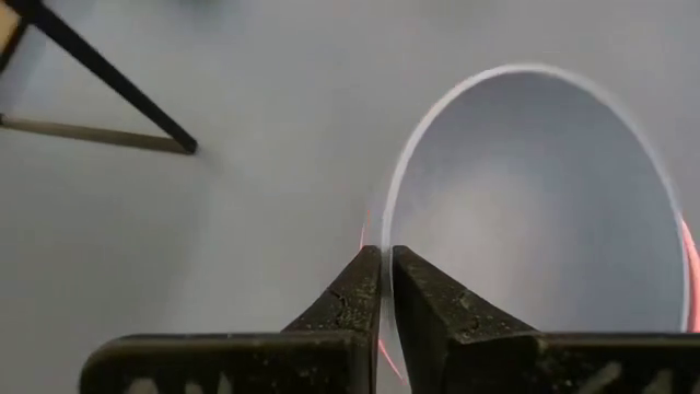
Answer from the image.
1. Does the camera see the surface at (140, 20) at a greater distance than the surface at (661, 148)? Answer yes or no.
Yes
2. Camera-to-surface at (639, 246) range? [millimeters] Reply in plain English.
The scene depth at the surface at (639, 246) is 140 millimeters.
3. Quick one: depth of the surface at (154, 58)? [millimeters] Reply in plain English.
The image puts the surface at (154, 58) at a depth of 289 millimeters.
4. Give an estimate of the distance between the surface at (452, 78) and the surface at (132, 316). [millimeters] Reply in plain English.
The distance separating the surface at (452, 78) and the surface at (132, 316) is roughly 270 millimeters.
